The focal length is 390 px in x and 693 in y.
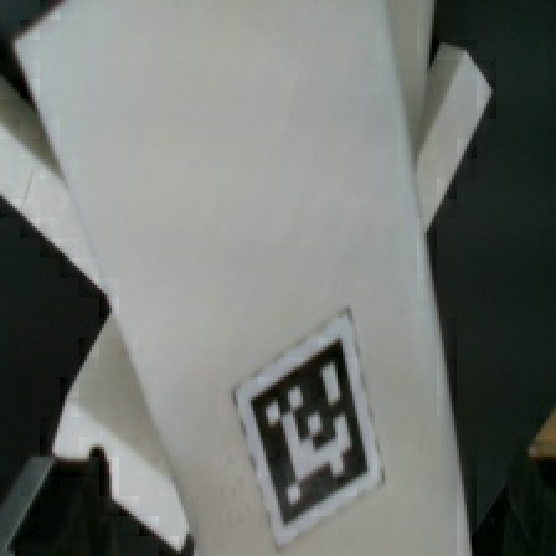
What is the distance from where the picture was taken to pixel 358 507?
88mm

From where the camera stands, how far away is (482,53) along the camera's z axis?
0.764ft

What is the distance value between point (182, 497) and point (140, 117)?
46mm

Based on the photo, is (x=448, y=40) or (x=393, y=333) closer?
(x=393, y=333)

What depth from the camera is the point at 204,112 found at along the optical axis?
7.0 cm

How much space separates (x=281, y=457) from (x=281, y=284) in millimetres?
22

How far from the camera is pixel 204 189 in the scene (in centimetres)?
7.3

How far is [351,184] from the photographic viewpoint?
7.4 cm

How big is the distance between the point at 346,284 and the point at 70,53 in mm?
55

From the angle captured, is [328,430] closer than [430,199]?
Yes

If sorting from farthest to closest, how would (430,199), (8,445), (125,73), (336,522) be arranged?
(8,445) → (430,199) → (336,522) → (125,73)

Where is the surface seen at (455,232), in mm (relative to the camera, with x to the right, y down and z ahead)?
(112, -15, 255)

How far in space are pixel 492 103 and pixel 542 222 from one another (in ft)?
0.198

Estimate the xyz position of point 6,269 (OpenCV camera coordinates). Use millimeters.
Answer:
(-170, -1, 242)

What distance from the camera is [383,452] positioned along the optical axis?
3.37 inches

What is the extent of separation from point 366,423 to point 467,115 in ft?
0.544

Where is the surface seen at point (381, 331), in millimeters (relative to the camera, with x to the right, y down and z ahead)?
(20, 7, 80)

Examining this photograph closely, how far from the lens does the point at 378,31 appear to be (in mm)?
69

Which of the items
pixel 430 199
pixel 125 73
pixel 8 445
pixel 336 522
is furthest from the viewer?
pixel 8 445

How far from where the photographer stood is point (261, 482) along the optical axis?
0.085 meters

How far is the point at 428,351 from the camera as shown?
0.081 meters

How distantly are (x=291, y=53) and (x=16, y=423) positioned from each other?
278 millimetres

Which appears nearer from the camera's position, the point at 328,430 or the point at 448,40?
the point at 328,430
